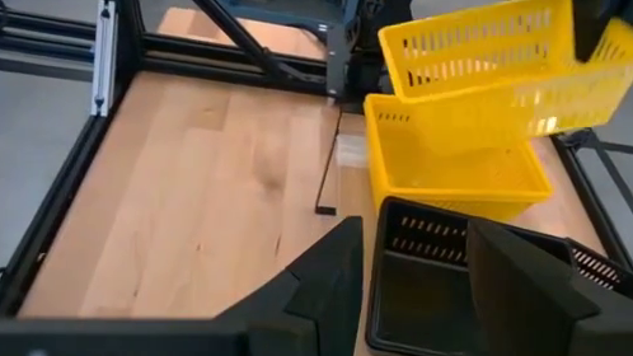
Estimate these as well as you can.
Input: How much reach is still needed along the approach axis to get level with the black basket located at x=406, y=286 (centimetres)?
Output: 17.6 cm
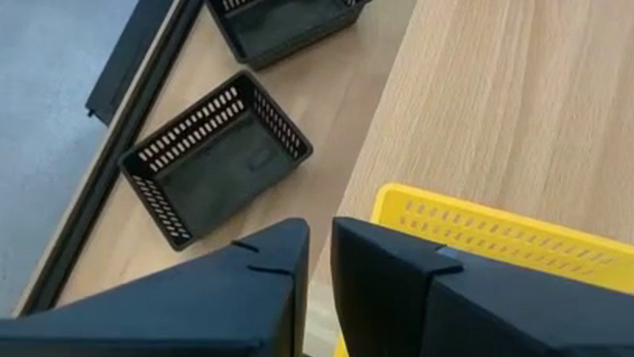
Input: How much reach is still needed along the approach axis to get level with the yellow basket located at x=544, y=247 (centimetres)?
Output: 14.8 cm
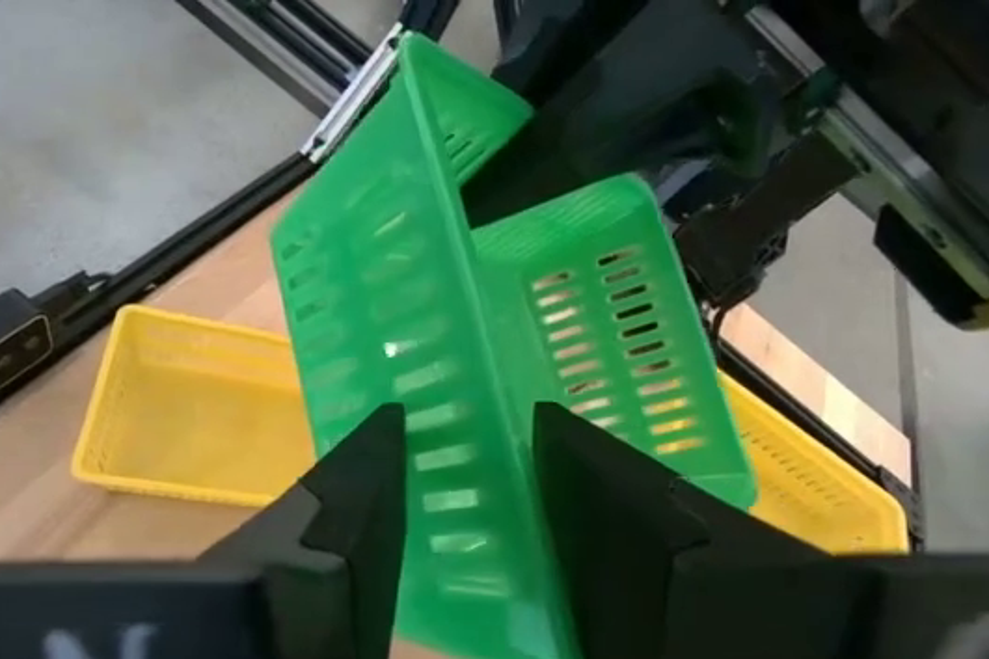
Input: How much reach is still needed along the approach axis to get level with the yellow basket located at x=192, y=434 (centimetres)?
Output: 26.4 cm
